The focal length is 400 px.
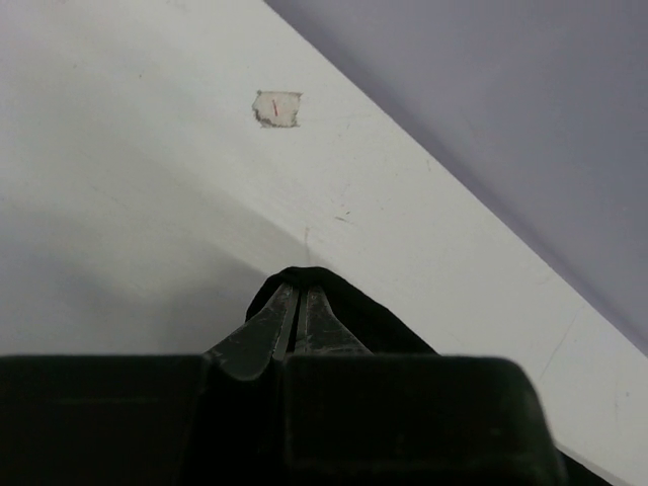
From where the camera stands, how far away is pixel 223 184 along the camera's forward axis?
0.195 m

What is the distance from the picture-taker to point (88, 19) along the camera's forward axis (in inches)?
6.87

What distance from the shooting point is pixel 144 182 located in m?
0.176

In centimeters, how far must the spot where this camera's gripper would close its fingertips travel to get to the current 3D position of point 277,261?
5.6

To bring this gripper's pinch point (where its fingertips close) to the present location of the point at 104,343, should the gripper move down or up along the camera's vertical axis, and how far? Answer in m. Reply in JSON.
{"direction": "down", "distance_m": 0.022}

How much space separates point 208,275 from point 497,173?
0.678 feet

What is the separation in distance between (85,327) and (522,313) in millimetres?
286

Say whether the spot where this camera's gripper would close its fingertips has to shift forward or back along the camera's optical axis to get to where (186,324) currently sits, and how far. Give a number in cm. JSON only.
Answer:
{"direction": "forward", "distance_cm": 2.6}

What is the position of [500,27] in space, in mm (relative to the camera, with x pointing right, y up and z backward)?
(89, 106, -191)

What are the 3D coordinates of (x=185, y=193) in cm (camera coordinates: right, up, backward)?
(-6.1, 2.5, -18.5)

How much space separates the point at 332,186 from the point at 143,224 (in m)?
0.104

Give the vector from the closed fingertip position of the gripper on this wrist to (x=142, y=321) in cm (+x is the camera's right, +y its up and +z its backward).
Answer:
(-6.8, -1.5, -1.8)

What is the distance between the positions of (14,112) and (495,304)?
29.4 cm

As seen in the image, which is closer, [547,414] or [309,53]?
[309,53]

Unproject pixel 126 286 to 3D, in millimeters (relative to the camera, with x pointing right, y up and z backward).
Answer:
(-80, -16, -166)

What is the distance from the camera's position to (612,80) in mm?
192

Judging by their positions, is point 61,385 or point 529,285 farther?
point 529,285

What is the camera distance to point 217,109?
7.82 inches

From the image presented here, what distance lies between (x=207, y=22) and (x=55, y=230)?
12.8cm

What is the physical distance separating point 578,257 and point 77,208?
34.6 cm

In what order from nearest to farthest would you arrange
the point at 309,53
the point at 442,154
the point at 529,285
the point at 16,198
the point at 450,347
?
the point at 16,198 < the point at 309,53 < the point at 450,347 < the point at 442,154 < the point at 529,285

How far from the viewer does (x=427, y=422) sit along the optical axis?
3.0cm

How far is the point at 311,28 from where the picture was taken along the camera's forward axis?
232 mm

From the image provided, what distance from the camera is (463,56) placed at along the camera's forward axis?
0.691 feet

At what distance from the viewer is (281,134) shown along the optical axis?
21.6cm

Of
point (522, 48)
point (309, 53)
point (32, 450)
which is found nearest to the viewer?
point (32, 450)

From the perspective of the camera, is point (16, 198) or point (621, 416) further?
point (621, 416)
